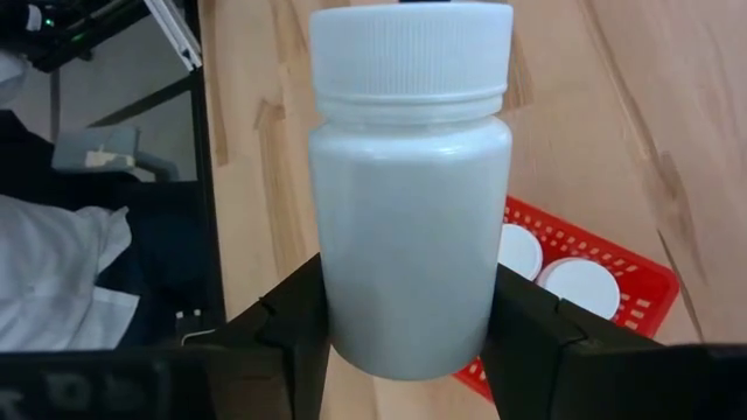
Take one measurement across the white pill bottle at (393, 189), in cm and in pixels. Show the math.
Physical size ≈ 3.5 cm
Opposite edges: (312, 189), (505, 191)
Size in pixels = sqrt((505 - 312)^2 + (191 - 189)^2) = 193 px
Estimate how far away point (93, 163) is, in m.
0.81
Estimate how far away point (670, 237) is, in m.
0.25
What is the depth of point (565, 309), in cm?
7.0
